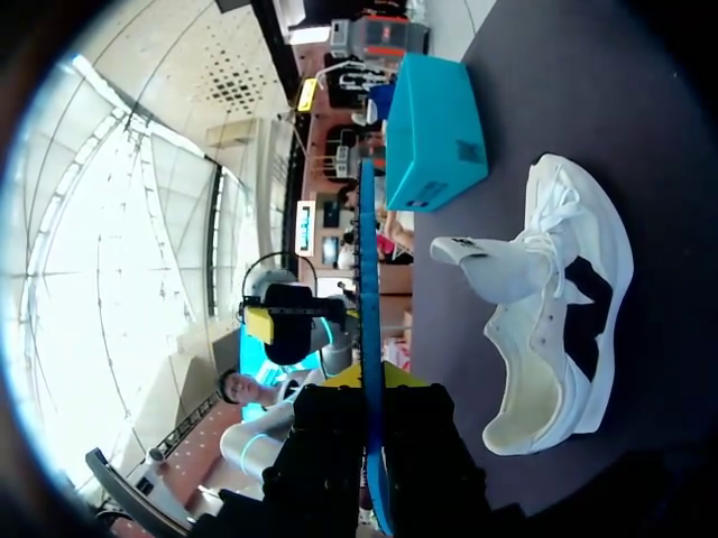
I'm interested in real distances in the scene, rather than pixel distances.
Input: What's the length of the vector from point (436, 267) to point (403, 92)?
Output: 19.7 in
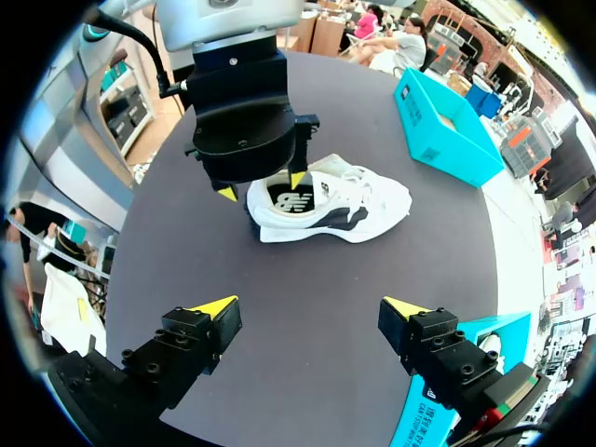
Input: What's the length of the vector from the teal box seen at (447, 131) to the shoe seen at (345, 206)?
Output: 13.0 in
